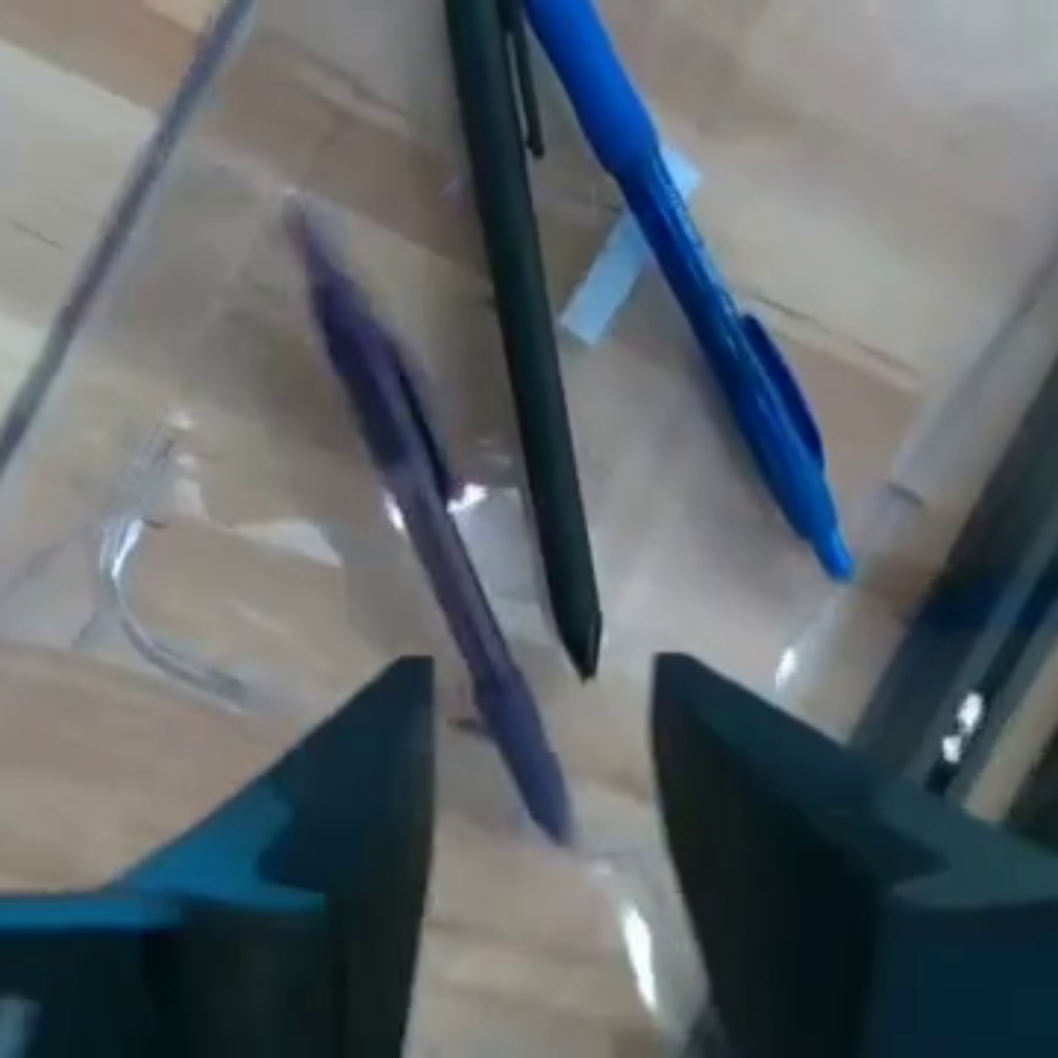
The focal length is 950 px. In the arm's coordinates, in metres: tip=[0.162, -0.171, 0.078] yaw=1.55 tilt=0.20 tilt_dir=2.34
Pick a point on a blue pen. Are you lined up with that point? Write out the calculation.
Blue pen: at (700, 295)
Going straight down, the gripper lands at: (451, 523)
Offset right in the image ≈ 0.049 m
Offset up in the image ≈ 0.047 m
Image right, in the arm's axes = (cos(yaw), sin(yaw)) = (cos(1.55), sin(1.55)) = (0.021, 1.000)
Image up, in the arm's axes = (-sin(yaw), cos(yaw)) = (-1.000, 0.021)
Move = offset right × image right + offset up × image up = 0.049 × (0.021, 1.000) + 0.047 × (-1.000, 0.021) = (-0.046, 0.050) m
Goal = tip + move = (0.162, -0.171) + (-0.046, 0.050) = (0.116, -0.121) m
Distance to move = √((-0.046)² + 0.050²) = 0.068 m
Lined up (within 0.02 m)? 0.068 ≥ 0.02, so no
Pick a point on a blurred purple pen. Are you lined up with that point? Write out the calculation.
Blurred purple pen: at (421, 530)
Going straight down, the gripper lands at: (451, 523)
Offset right in the image ≈ -0.006 m
Offset up in the image ≈ -0.001 m
Image right, in the arm's axes = (cos(yaw), sin(yaw)) = (cos(1.55), sin(1.55)) = (0.021, 1.000)
Image up, in the arm's axes = (-sin(yaw), cos(yaw)) = (-1.000, 0.021)
Move = offset right × image right + offset up × image up = -0.006 × (0.021, 1.000) + (-0.001) × (-1.000, 0.021) = (0.001, -0.006) m
Goal = tip + move = (0.162, -0.171) + (0.001, -0.006) = (0.163, -0.177) m
Distance to move = √(0.001² + (-0.006)²) = 0.006 m
Lined up (within 0.02 m)? 0.006 < 0.02, so yes
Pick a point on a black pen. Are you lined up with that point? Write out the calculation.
Black pen: at (518, 351)
Going straight down, the gripper lands at: (451, 523)
Offset right in the image ≈ 0.012 m
Offset up in the image ≈ 0.035 m
Image right, in the arm's axes = (cos(yaw), sin(yaw)) = (cos(1.55), sin(1.55)) = (0.021, 1.000)
Image up, in the arm's axes = (-sin(yaw), cos(yaw)) = (-1.000, 0.021)
Move = offset right × image right + offset up × image up = 0.012 × (0.021, 1.000) + 0.035 × (-1.000, 0.021) = (-0.035, 0.013) m
Goal = tip + move = (0.162, -0.171) + (-0.035, 0.013) = (0.127, -0.158) m
Distance to move = √((-0.035)² + 0.013²) = 0.037 m
Lined up (within 0.02 m)? 0.037 ≥ 0.02, so no
